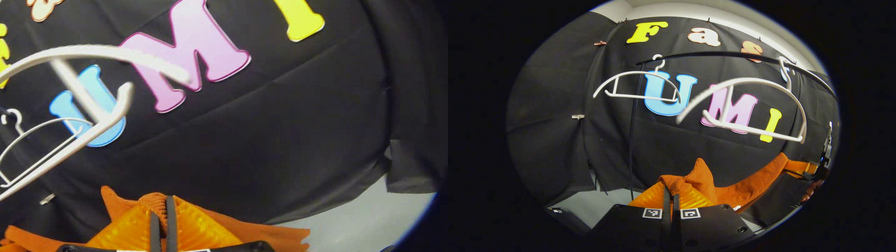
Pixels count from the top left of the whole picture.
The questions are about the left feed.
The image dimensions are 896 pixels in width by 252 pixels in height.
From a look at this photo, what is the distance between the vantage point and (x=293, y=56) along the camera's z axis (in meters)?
0.590

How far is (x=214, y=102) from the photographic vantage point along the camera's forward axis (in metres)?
0.634

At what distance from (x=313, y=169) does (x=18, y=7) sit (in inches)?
61.39

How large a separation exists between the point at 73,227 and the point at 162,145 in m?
0.831

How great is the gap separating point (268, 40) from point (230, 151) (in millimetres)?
442

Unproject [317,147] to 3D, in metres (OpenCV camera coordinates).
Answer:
(0.393, 0.107, 0.768)

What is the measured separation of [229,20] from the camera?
0.526 m

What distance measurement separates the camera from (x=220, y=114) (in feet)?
2.146

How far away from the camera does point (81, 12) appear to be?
45.1cm

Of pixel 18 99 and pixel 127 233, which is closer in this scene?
pixel 127 233

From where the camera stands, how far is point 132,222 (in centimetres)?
9.8

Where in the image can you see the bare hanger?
(41, 124)

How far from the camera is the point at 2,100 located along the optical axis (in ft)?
1.722

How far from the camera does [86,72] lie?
0.544m

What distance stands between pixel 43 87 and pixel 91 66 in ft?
0.899

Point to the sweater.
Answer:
(260, 234)

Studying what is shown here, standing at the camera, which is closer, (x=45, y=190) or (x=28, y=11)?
(x=28, y=11)

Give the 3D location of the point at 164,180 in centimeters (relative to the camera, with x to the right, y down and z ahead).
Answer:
(-22.8, 25.6, 76.0)
